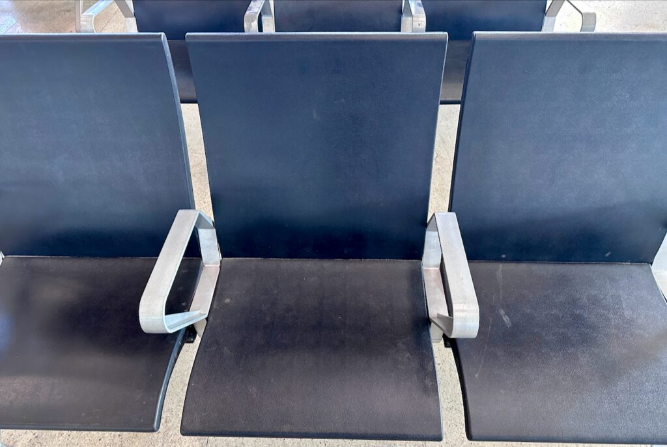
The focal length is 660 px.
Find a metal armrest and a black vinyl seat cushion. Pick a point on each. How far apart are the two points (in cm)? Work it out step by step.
Metal armrest: at (448, 281), depth ≈ 123.8 cm
Black vinyl seat cushion: at (316, 352), depth ≈ 131.7 cm
Offset in the image plane ≈ 28.9 cm
Depth offset = 131.7 - 123.8 = 7.9 cm
Distance = √(offset in the image plane² + depth offset²) = √(28.9² + 7.9²) = 30.0 cm
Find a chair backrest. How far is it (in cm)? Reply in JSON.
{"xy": [318, 141], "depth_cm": 136.4}
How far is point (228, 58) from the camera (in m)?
1.28
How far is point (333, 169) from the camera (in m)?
1.39
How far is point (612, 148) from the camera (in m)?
1.35
